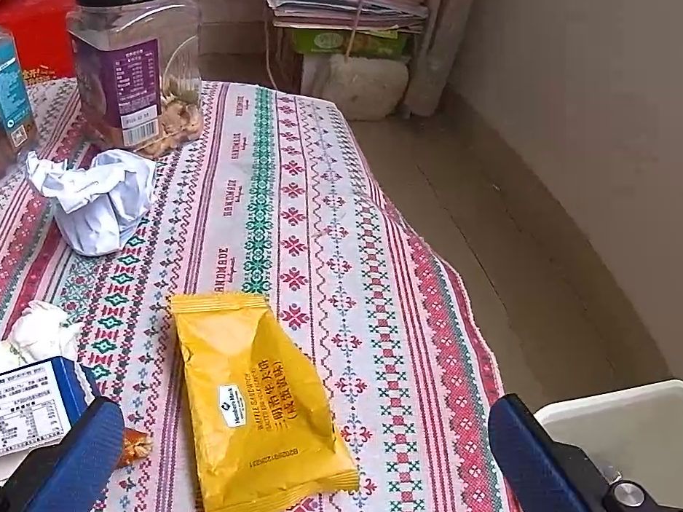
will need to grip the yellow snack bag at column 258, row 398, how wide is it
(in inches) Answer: 2.8 inches
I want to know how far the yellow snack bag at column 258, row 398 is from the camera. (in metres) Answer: 0.233 metres
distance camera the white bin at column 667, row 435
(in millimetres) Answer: 287 millimetres
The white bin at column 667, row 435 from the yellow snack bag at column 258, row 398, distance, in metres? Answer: 0.359 metres
